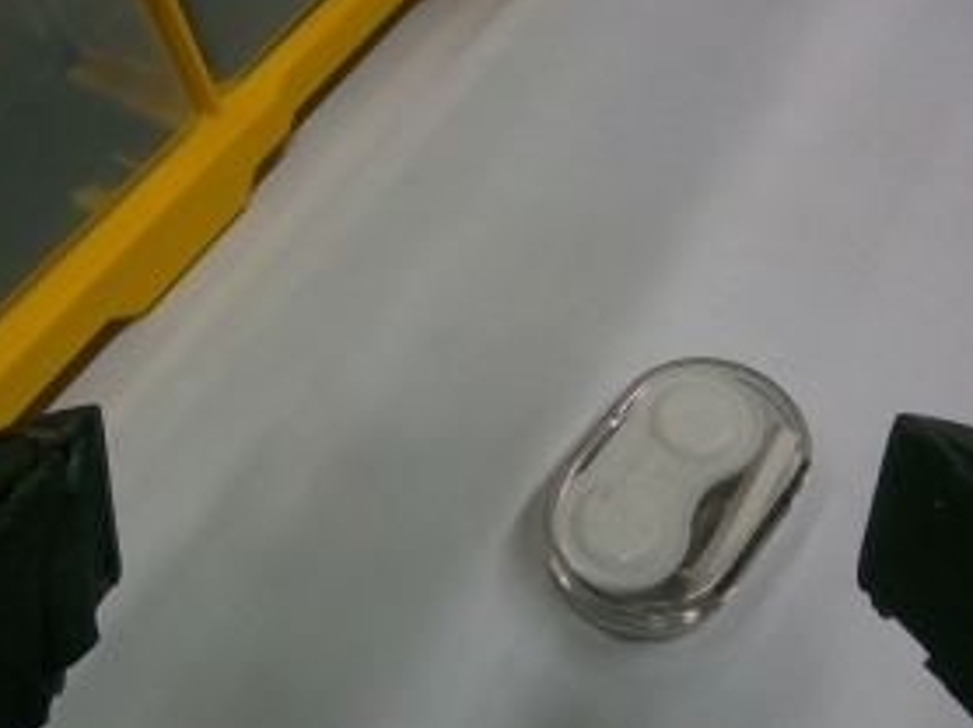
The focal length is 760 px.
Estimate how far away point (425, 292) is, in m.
0.214
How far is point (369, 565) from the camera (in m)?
0.176
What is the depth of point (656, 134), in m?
0.231
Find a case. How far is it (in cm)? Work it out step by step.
Pixel: (680, 498)
Edges: (581, 617), (758, 373)
Apparent span = sqrt((758 - 581)^2 + (617 - 373)^2) = 301 px
Physical span: about 6.6 cm
Distance from the camera = focal length * physical span / apparent span = 760 * 6.6 / 301 = 16.7 cm
